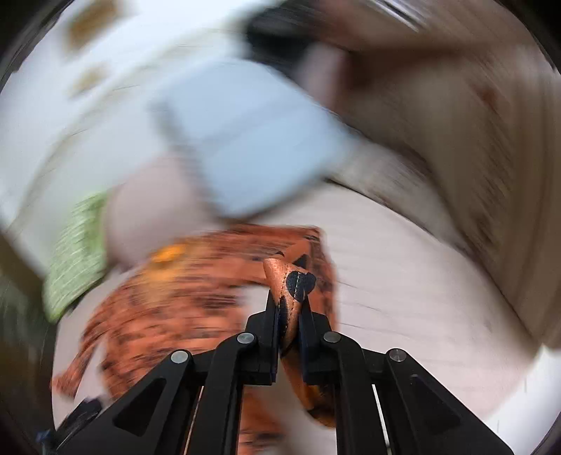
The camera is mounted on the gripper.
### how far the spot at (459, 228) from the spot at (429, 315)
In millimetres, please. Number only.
181

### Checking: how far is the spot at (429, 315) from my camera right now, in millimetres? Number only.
246

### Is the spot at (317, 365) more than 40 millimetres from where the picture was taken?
Yes

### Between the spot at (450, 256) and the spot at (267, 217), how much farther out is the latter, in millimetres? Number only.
213

